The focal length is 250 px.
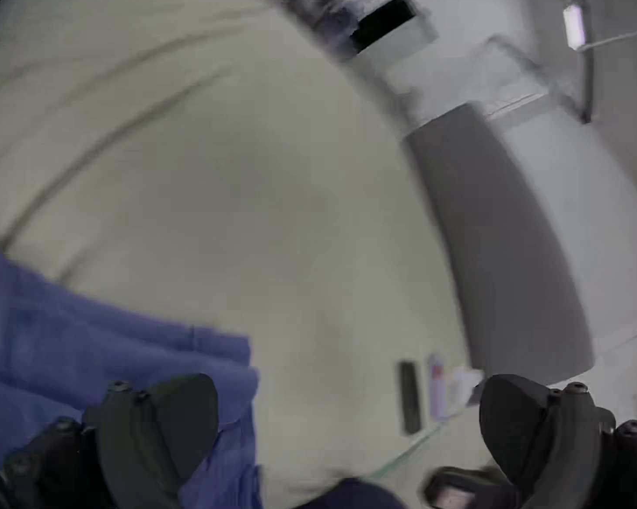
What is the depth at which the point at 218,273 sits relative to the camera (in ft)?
0.957

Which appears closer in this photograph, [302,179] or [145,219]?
[145,219]

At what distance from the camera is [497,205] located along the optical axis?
0.881 m

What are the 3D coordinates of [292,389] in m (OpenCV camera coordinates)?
(-0.038, 0.176, 0.296)

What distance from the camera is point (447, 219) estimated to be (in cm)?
103.3

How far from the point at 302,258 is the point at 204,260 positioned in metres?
0.179

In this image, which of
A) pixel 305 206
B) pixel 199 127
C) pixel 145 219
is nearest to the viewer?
pixel 145 219

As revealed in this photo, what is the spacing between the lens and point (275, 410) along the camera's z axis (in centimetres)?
26.5

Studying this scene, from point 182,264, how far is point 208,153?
0.611 ft

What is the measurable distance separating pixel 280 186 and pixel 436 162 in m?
1.056

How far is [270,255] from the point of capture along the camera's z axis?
0.370m

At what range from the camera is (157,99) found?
0.291m

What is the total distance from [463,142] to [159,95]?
4.363 ft

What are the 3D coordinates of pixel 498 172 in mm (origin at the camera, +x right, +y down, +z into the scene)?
(821, -388, 912)

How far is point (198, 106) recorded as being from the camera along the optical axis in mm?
357

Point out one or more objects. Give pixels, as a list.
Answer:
- shirt [68, 353]

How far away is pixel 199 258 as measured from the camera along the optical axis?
0.279m

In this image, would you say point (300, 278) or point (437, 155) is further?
point (437, 155)
